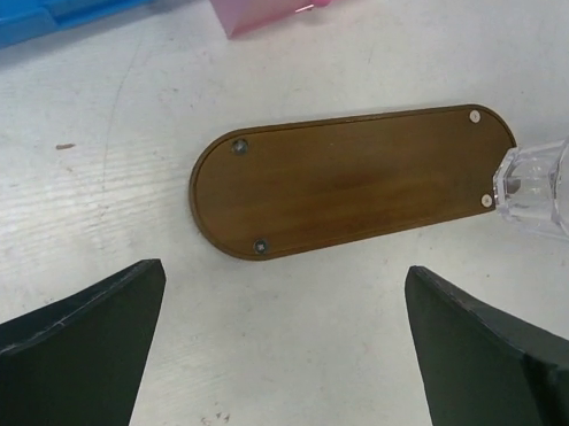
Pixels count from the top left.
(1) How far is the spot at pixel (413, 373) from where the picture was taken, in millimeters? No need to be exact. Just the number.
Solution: 404
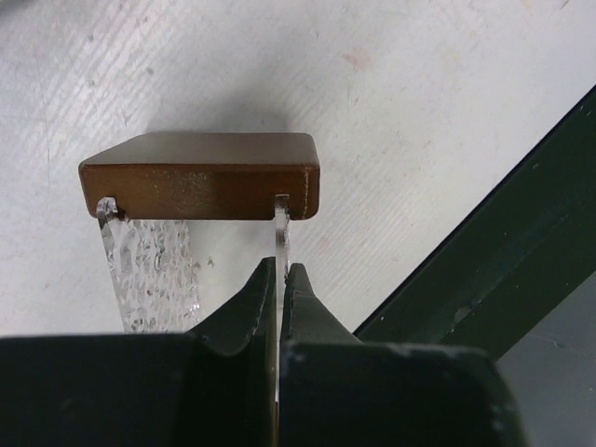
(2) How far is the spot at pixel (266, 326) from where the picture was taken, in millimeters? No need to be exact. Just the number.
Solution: 83
